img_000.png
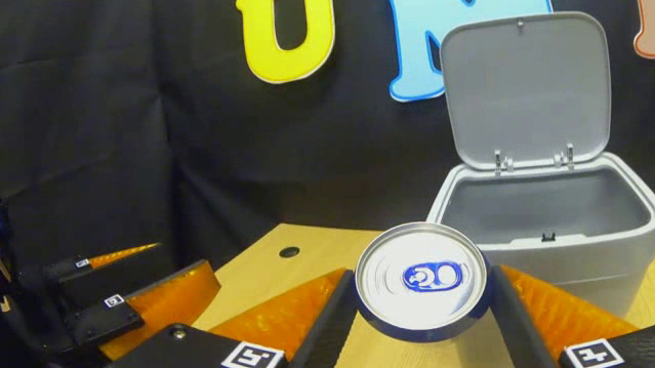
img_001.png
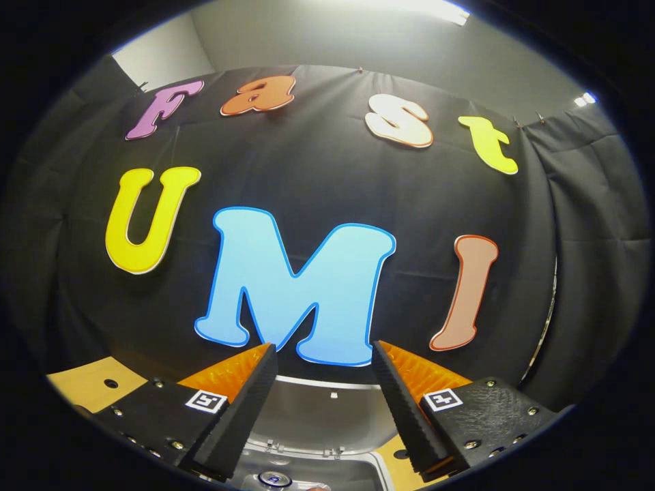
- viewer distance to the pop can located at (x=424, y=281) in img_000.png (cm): 13.5
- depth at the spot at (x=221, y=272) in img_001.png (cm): 34.8
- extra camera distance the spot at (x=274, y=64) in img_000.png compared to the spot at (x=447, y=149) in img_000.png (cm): 10.5
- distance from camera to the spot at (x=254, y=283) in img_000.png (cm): 65.7
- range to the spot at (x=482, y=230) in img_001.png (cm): 38.6
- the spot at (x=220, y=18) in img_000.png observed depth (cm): 72.8
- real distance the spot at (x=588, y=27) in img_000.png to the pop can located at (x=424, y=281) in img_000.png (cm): 32.3
